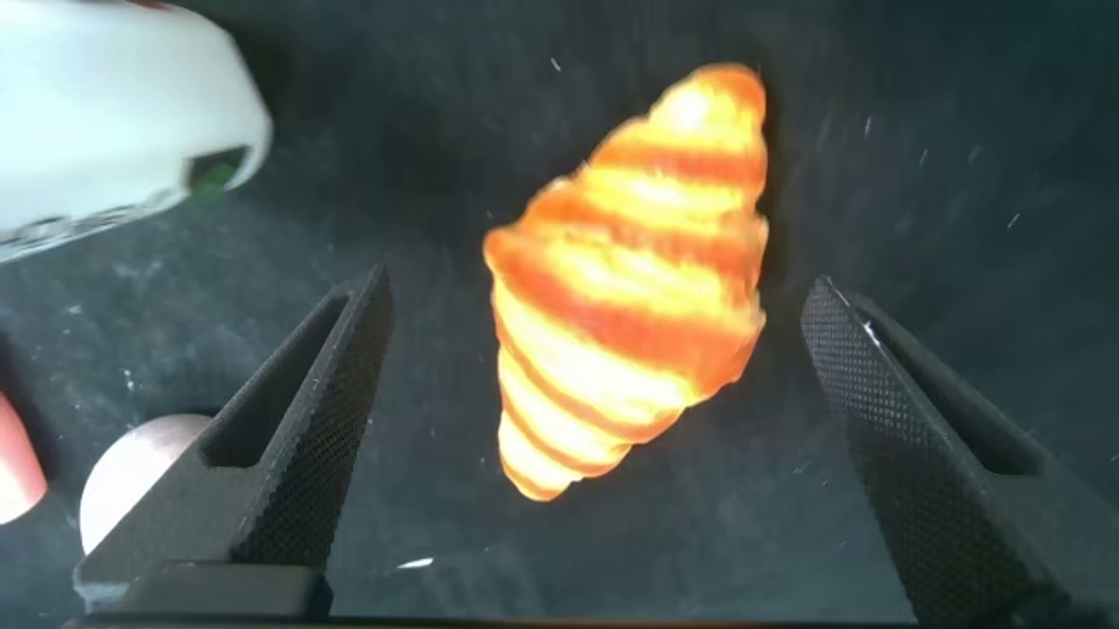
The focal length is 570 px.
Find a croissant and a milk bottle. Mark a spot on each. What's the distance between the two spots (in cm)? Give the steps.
Croissant: pixel (637, 271), depth ~ 14.4 cm
Milk bottle: pixel (104, 130), depth ~ 12.8 cm
Offset in the image plane ~ 12.7 cm
Depth offset = 14.4 - 12.8 = 1.6 cm
Total distance = sqrt(offset in the image plane**2 + depth offset**2) = sqrt(12.7**2 + 1.6**2) = 12.8 cm
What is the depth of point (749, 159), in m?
0.148
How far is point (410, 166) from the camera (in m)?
0.183
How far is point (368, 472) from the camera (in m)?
0.244
